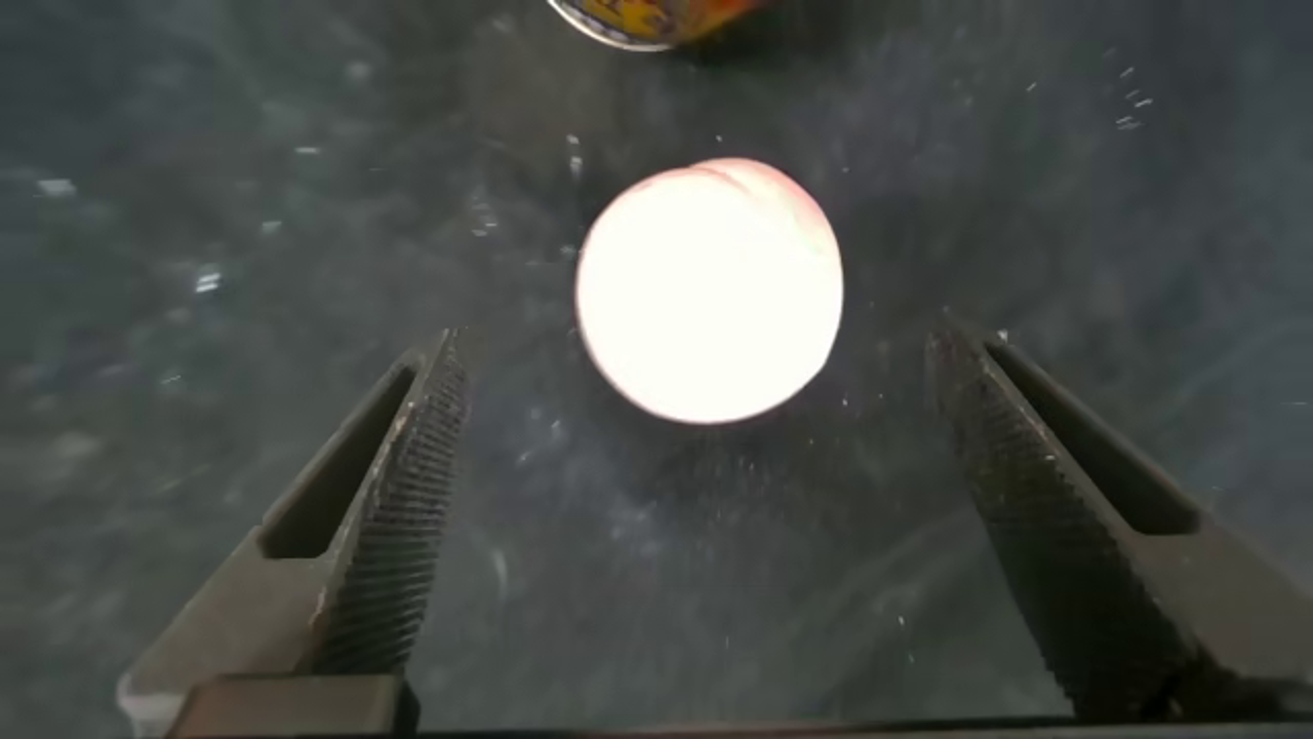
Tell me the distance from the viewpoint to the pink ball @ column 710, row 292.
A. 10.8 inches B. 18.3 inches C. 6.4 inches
C
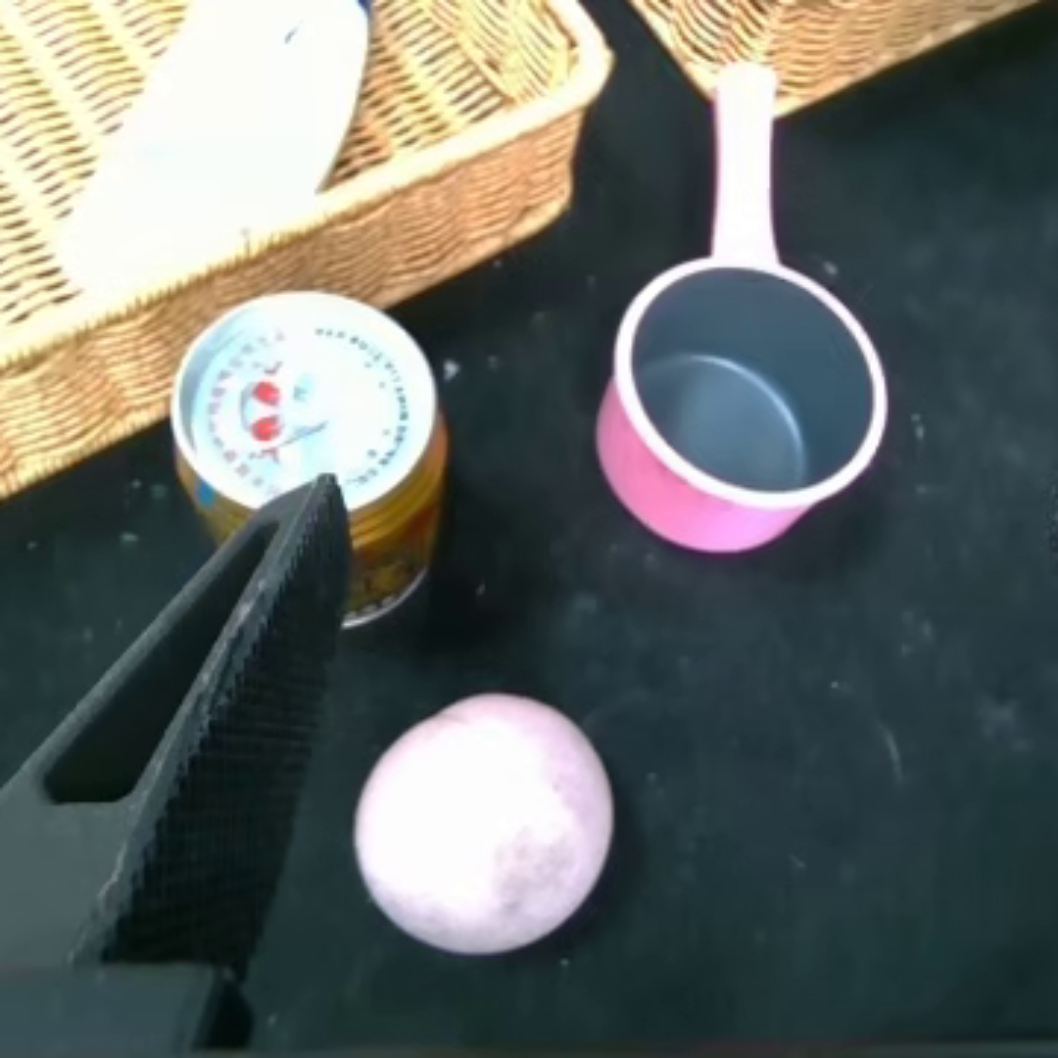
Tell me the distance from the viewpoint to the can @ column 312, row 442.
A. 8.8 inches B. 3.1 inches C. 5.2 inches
A
